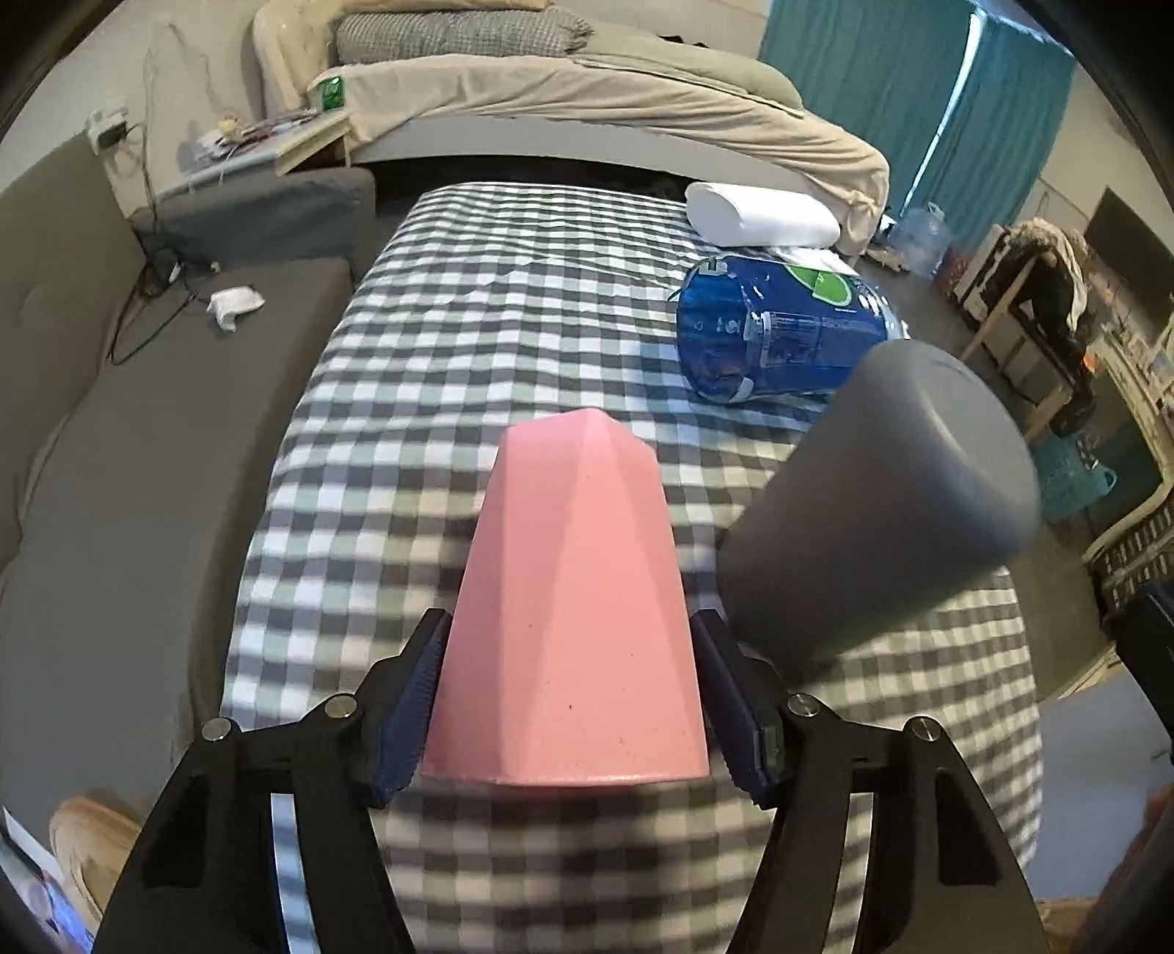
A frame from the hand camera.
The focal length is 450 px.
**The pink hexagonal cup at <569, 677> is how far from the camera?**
Somewhere near 78 mm.

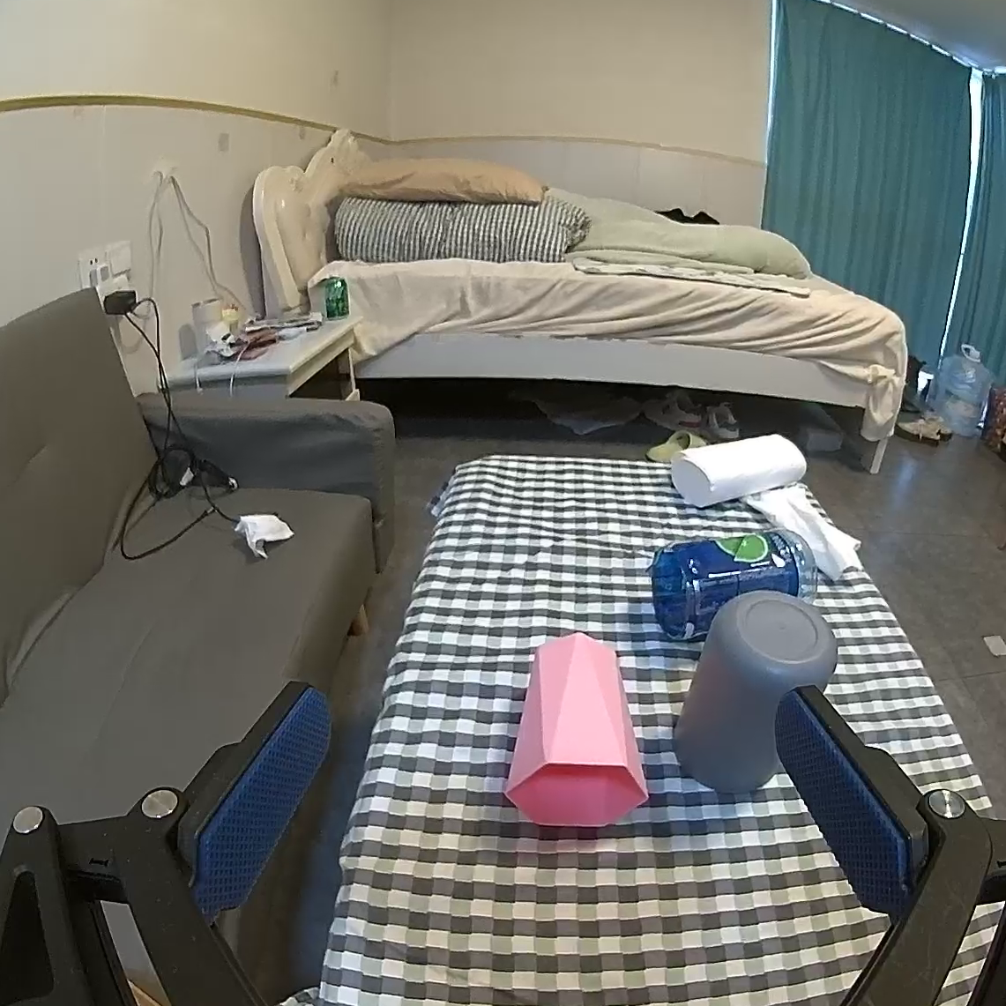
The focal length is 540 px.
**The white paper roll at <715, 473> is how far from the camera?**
Somewhere near 504 mm.

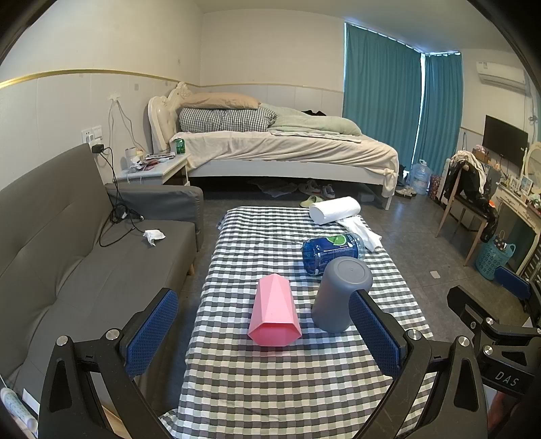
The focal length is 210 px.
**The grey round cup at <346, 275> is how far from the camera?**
Somewhere near 241 mm.

